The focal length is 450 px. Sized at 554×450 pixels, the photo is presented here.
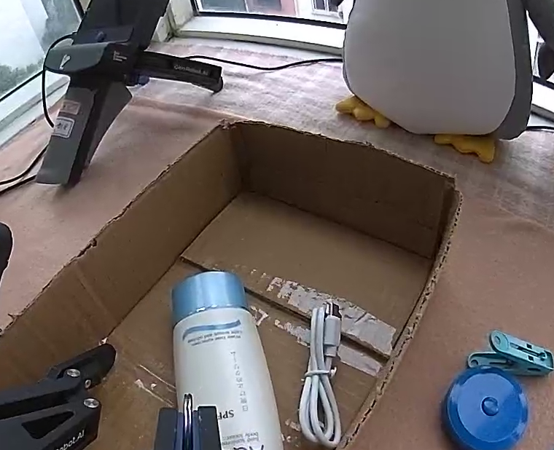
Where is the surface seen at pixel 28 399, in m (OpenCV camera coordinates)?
(-0.106, 0.074, 0.162)

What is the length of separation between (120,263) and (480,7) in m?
0.327

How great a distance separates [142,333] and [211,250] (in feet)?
0.242

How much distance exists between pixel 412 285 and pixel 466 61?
194 mm

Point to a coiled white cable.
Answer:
(320, 381)

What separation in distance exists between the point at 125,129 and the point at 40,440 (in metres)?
0.362

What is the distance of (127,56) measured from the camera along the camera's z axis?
367 millimetres

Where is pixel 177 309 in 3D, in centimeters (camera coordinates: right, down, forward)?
(-5.5, 4.7, 24.4)

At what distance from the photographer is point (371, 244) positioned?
0.297 m

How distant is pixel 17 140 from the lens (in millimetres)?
471

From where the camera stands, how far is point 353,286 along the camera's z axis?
0.272 meters

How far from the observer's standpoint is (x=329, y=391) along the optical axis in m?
0.216

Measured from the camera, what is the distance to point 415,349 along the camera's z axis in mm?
245

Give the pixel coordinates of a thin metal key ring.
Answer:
(189, 401)

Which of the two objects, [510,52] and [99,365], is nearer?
[99,365]

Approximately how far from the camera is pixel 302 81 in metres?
0.482

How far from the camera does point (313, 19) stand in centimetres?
54.2

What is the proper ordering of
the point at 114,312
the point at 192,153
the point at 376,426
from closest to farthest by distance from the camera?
the point at 376,426 → the point at 114,312 → the point at 192,153

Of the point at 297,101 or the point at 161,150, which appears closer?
the point at 161,150
